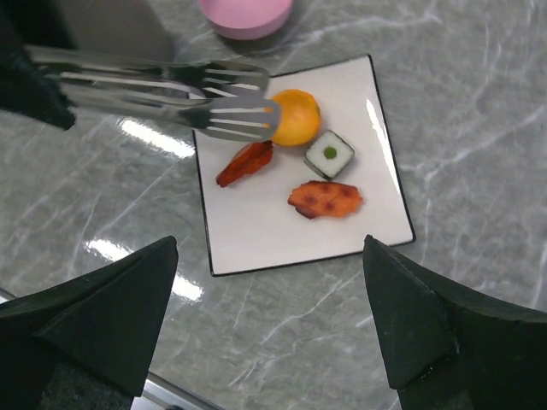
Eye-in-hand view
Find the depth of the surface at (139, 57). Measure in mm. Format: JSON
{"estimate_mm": 360}
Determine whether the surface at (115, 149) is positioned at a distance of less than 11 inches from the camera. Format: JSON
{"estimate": false}
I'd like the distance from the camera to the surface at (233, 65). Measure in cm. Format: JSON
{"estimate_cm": 25.5}
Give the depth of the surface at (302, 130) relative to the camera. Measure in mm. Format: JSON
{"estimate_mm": 356}
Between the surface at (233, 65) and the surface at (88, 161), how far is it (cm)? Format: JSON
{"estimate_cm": 25.3}
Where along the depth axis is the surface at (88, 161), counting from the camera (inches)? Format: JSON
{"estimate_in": 15.9}
